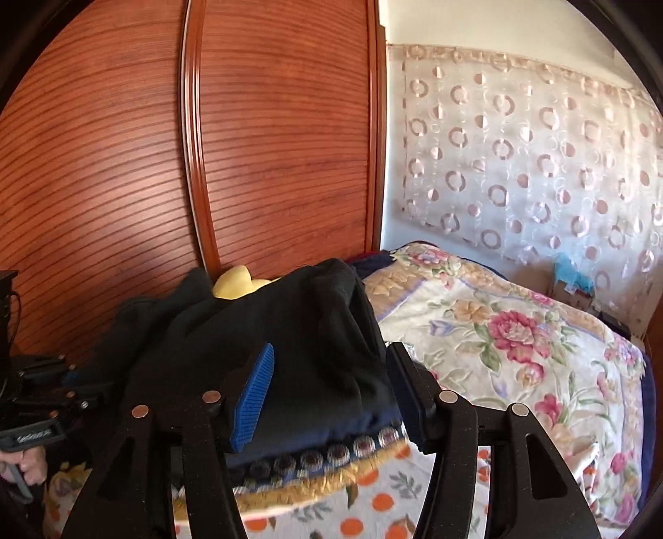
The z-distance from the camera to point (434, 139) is 151 cm.
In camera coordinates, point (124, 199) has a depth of 44 cm.
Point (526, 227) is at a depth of 131 cm.
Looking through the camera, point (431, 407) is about 7 cm away.
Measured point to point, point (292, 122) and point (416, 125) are 129 cm apart.
